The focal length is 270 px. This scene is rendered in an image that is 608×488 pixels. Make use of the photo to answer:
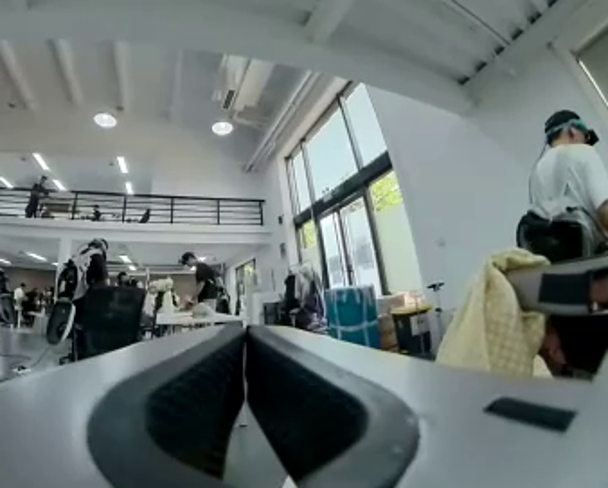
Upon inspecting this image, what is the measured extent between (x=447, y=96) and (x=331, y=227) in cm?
370.6

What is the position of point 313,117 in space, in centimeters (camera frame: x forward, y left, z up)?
(584.9, -30.7, 285.8)

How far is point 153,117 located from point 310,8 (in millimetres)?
6585

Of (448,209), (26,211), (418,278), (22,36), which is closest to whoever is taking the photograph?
(22,36)

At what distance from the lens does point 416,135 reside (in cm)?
338.5

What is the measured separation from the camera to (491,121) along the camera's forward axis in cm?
250.2

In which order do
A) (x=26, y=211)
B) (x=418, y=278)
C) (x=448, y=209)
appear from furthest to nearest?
(x=26, y=211), (x=418, y=278), (x=448, y=209)

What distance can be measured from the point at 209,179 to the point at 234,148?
1.223 metres

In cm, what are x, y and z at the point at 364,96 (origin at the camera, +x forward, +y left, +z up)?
(458.7, -120.6, 264.8)

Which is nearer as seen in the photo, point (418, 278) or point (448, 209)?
point (448, 209)

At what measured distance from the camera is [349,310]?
3262 mm

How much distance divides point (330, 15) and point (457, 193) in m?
2.410

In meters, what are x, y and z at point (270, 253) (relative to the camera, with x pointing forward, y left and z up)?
(7.640, 0.916, -0.265)

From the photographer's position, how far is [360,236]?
5.063 m

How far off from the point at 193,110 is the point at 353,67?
586.2 cm

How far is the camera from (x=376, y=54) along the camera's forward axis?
76.03 inches

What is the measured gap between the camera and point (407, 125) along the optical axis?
136.55 inches

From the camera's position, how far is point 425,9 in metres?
1.616

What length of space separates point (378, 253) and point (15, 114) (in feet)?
30.995

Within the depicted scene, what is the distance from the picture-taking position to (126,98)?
5292 millimetres

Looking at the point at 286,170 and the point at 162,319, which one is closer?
the point at 162,319

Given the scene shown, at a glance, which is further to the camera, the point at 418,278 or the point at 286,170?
the point at 286,170

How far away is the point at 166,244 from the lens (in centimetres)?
643.0
